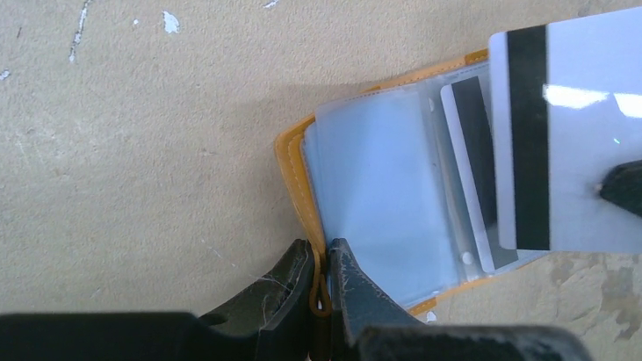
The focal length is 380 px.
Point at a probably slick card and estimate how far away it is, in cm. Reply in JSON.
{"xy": [586, 70], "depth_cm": 12.2}
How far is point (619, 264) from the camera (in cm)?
21.3
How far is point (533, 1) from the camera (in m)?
0.17
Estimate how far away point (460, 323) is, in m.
0.18
